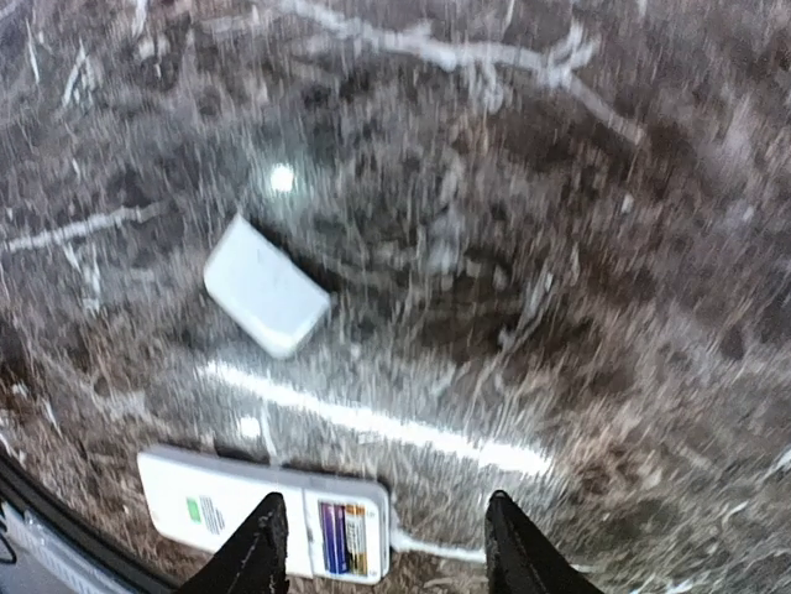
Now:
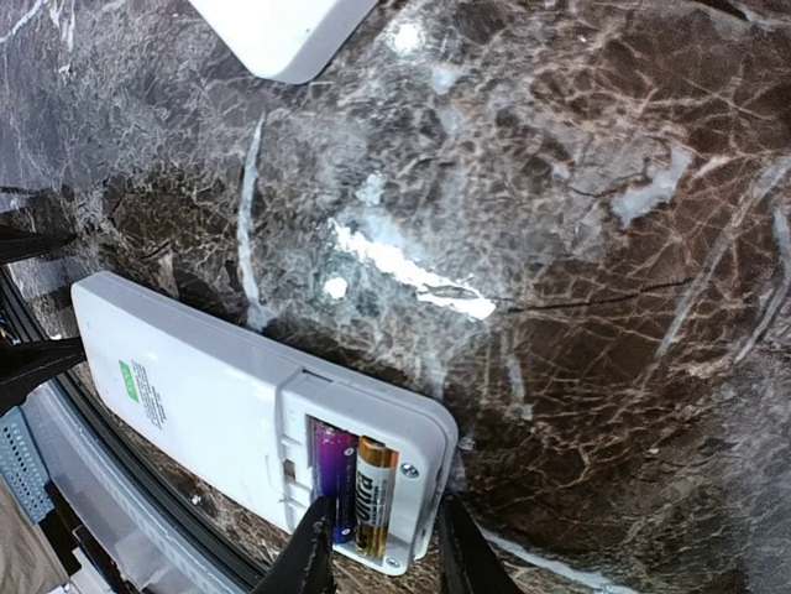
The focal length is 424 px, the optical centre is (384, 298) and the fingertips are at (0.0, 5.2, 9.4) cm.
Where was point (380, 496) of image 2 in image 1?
[359, 534]
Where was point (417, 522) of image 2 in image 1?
[380, 546]
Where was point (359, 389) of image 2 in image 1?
[339, 482]
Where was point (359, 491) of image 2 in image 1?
[348, 535]
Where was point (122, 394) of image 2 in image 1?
[184, 520]
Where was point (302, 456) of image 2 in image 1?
[316, 525]
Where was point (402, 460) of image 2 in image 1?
[366, 508]
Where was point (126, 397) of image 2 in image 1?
[188, 521]
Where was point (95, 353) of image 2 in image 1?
[159, 501]
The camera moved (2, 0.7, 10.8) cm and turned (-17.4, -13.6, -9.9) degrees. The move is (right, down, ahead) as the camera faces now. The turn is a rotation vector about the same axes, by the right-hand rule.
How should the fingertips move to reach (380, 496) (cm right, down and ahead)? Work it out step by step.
Same point in image 1: (359, 534)
Lens distortion: too large to triangulate
Depth ~ 8.3 cm
Right of the camera ~ -0.1 cm
Down from the camera ~ 4.2 cm
From the fingertips = (right, down, depth) - fingertips = (-0.1, 4.2, 8.3) - (0.0, 5.2, 9.4) = (-0.1, -1.0, -1.1) cm
Between the fingers? maybe
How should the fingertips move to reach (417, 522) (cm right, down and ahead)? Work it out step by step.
Same point in image 1: (380, 546)
Lens distortion: too large to triangulate
Depth ~ 8.2 cm
Right of the camera ~ 0.7 cm
Down from the camera ~ 4.8 cm
From the fingertips = (right, down, depth) - fingertips = (0.7, 4.8, 8.2) - (0.0, 5.2, 9.4) = (0.7, -0.4, -1.2) cm
Between the fingers? yes
